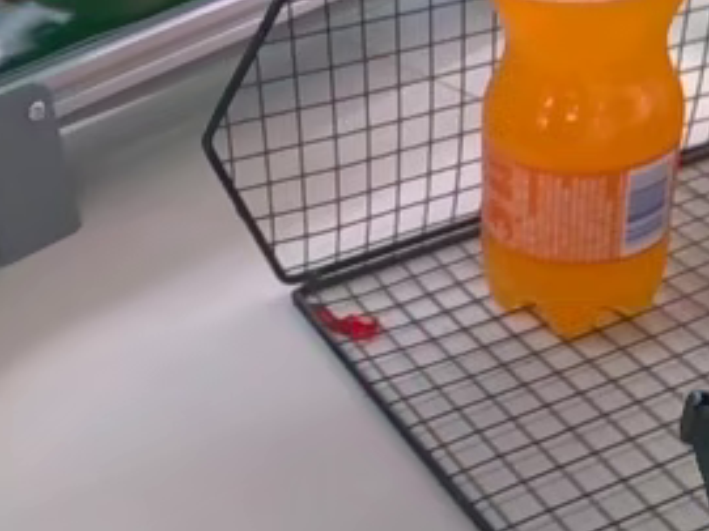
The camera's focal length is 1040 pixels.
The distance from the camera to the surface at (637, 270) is 339 millimetres.
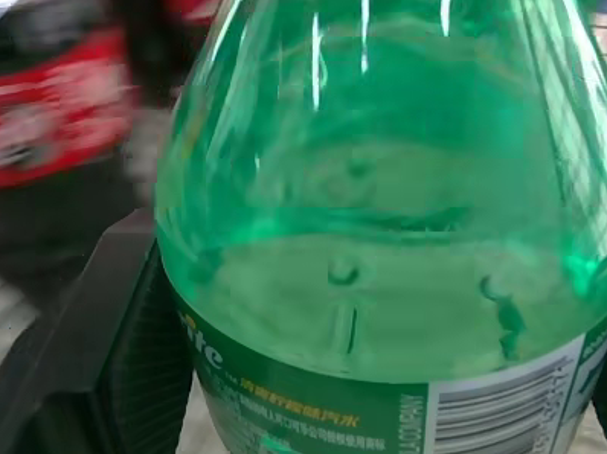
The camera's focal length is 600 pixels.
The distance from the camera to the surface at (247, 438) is 72 millimetres.
